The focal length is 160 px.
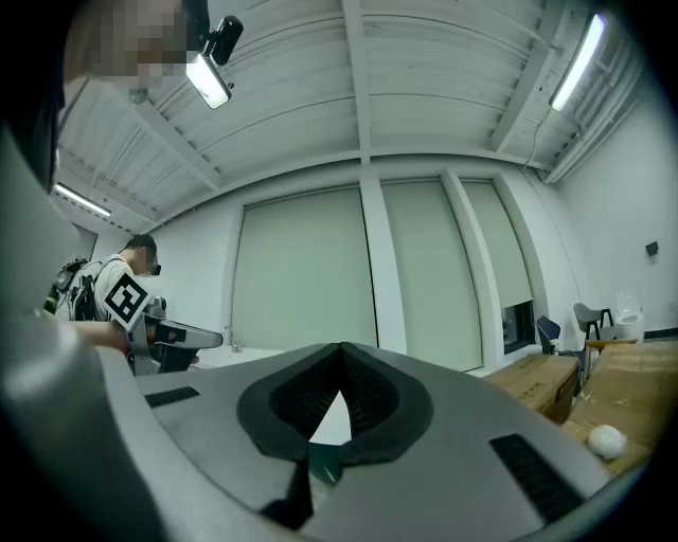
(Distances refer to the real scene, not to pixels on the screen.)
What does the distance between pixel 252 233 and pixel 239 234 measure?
201 mm

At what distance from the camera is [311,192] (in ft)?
6.07

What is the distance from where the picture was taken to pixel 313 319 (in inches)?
57.52

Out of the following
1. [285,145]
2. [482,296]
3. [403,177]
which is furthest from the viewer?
[403,177]

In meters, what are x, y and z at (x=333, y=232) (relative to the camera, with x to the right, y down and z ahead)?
(-0.077, -0.372, 1.672)

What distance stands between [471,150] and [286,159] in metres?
2.20

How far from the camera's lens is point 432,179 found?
1663 millimetres

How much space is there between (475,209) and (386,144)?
126.6 centimetres

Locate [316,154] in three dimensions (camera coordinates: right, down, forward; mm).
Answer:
(-272, -1276, 1573)

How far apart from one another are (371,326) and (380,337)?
7.28 inches

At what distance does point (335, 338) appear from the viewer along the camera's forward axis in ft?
4.55

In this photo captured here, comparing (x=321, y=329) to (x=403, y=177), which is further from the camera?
(x=403, y=177)

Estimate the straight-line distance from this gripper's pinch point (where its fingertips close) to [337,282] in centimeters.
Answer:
142.1

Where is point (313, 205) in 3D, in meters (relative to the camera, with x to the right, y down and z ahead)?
(-0.323, -0.726, 1.806)

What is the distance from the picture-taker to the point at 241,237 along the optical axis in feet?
6.07

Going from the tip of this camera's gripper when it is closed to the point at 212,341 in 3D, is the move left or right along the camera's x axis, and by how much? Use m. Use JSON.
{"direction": "left", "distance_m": 0.195}

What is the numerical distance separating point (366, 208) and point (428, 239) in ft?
2.34

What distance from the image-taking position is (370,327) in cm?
137.3

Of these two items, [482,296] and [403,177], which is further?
[403,177]

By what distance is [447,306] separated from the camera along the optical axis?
1.31 meters

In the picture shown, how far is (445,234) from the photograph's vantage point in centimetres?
148.8

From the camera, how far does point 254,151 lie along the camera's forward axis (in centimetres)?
149.8

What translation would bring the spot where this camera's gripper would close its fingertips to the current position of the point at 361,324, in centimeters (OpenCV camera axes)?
(19.9, 46.2, 128.3)

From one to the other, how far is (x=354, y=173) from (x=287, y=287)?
4.735 ft

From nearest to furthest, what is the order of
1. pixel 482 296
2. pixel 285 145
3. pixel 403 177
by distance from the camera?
pixel 482 296, pixel 285 145, pixel 403 177

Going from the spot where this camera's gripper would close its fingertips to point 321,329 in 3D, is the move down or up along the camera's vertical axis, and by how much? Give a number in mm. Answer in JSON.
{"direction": "down", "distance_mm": 527}
